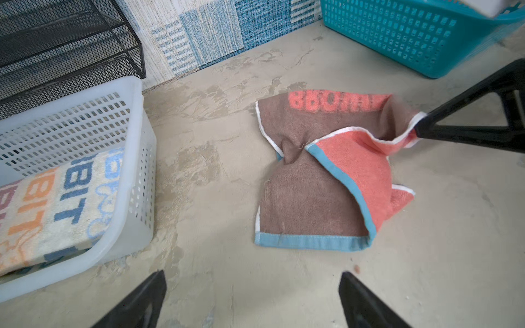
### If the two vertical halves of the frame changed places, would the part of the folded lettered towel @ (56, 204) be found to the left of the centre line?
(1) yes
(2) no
(2) no

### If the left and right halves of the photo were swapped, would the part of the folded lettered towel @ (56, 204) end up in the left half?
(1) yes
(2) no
(2) no

